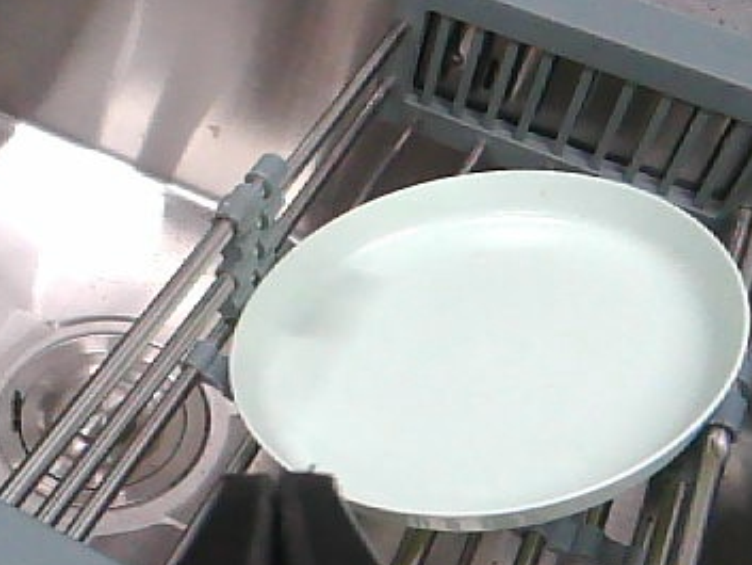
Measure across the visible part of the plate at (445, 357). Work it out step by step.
True size: about 17.7 cm
Edges: (235, 390), (748, 311)
Apparent size = sqrt((748 - 235)^2 + (390 - 311)^2) = 519 px
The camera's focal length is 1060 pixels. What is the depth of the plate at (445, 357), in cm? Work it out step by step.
Depth = focal length * true size / apparent size = 1060 * 17.7 / 519 = 36.2 cm
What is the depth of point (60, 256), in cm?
62.3
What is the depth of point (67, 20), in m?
0.616
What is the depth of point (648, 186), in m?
0.499
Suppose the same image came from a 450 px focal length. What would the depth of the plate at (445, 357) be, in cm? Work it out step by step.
Depth = focal length * true size / apparent size = 450 * 17.7 / 519 = 15.3 cm
